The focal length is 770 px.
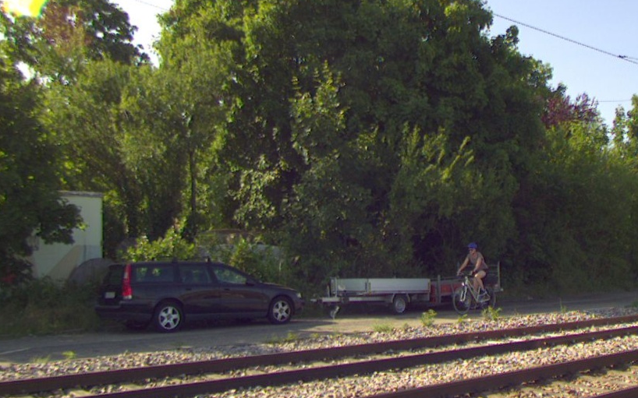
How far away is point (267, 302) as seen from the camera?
17.2 meters

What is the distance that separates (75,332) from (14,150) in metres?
3.98

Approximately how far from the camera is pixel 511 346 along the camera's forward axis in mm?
12239

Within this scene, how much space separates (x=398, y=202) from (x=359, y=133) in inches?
119

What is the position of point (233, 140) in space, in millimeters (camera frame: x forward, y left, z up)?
(27854, 2995, 1967)

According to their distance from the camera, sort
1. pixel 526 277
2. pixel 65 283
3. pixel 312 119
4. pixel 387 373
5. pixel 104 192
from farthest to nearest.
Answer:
1. pixel 526 277
2. pixel 104 192
3. pixel 312 119
4. pixel 65 283
5. pixel 387 373

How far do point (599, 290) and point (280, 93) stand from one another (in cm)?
1545

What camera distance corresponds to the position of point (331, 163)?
21429 millimetres

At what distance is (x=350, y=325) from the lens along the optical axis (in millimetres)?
17000

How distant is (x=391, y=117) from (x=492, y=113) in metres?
3.84

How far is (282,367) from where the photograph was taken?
11.0 metres

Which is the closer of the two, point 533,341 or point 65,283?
point 533,341

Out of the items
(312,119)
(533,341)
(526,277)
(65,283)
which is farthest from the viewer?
(526,277)

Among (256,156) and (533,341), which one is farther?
(256,156)

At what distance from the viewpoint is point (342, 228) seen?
882 inches

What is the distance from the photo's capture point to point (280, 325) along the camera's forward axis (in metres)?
17.3

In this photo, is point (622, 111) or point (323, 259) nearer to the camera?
point (323, 259)

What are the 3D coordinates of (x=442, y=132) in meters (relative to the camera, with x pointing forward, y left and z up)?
(24.49, -3.93, 2.03)

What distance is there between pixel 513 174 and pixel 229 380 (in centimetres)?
2151

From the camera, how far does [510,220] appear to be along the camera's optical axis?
2572 cm

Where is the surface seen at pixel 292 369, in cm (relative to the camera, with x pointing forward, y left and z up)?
(1092, 37, -234)

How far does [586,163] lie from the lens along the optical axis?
30073 millimetres

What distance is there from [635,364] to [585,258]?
20109 millimetres
